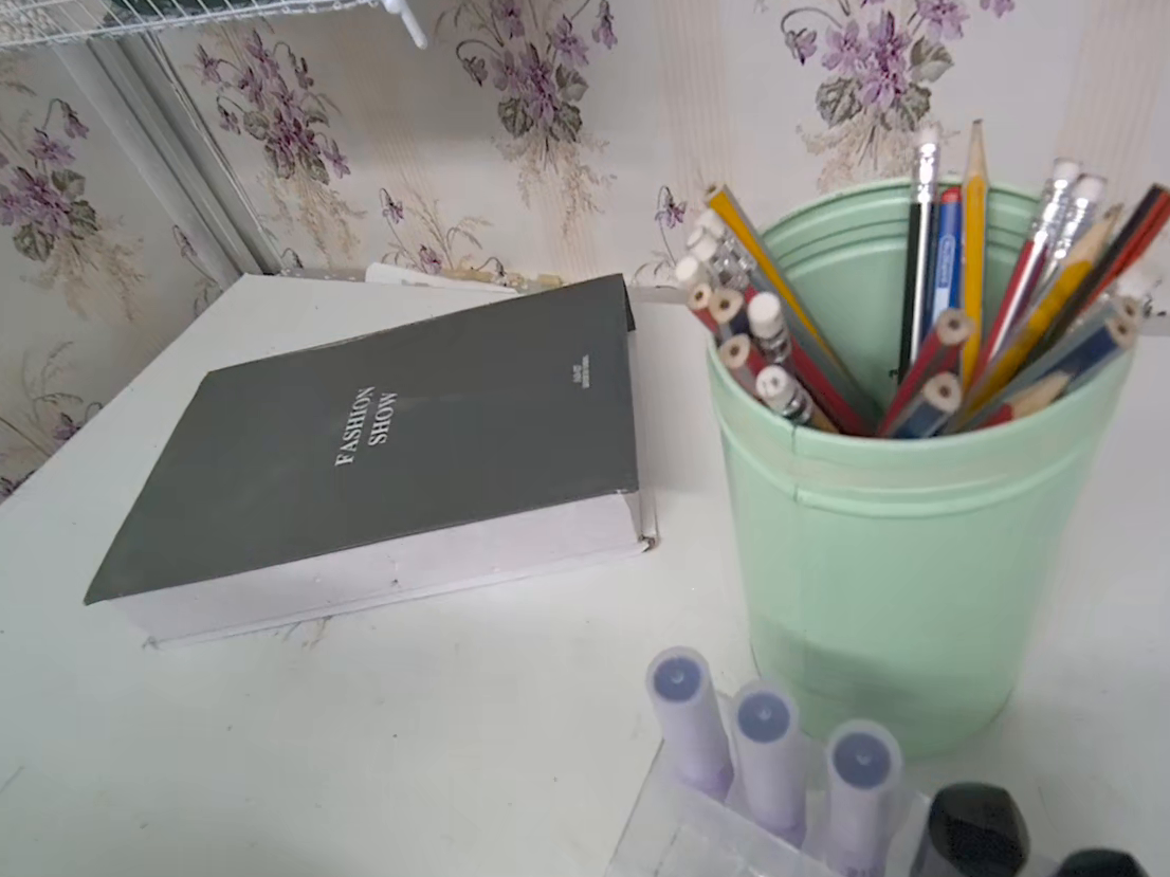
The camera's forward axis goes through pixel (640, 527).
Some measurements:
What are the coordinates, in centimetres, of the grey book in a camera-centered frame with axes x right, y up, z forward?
(-12.0, 2.9, 34.9)

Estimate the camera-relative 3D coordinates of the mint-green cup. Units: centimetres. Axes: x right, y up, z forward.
(5.6, -0.3, 16.7)

